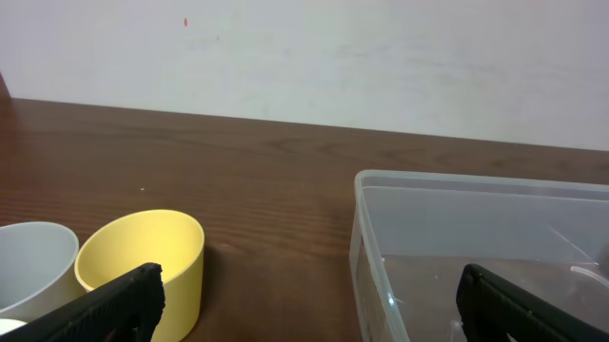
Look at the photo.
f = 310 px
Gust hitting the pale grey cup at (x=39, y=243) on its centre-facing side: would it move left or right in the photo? left
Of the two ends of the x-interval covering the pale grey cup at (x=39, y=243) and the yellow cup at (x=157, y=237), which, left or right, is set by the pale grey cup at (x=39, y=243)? left
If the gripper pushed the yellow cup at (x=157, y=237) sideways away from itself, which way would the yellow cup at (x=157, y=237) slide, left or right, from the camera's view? left
